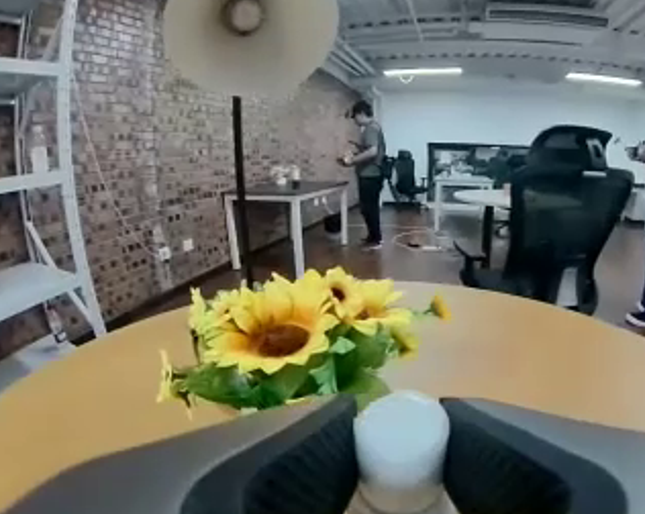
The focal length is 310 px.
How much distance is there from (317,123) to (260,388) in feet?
14.76

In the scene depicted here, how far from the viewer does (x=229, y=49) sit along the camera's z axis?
26.6 centimetres

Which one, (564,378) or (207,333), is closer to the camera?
(207,333)

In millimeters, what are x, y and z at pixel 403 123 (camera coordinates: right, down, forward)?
(1287, -2247, 4729)

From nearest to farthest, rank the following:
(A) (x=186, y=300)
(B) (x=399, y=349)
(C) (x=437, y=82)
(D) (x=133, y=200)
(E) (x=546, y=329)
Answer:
(B) (x=399, y=349)
(E) (x=546, y=329)
(D) (x=133, y=200)
(A) (x=186, y=300)
(C) (x=437, y=82)

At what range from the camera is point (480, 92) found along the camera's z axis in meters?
4.06

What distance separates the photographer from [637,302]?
1.61 meters

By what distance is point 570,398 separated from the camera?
0.27 m

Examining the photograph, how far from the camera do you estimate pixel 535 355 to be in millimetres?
360

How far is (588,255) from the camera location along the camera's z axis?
0.88 m

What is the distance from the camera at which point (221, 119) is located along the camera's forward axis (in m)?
2.67

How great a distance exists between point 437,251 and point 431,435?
338.5 centimetres

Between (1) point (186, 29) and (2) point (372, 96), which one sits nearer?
(1) point (186, 29)

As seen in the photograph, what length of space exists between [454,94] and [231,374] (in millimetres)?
5289

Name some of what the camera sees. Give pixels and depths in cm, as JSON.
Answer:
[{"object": "bottle", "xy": [401, 492], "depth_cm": 9.0}]

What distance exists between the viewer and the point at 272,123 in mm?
3345

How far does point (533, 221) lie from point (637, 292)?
2.18 m

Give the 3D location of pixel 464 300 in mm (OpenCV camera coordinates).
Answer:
(266, 87, 542)
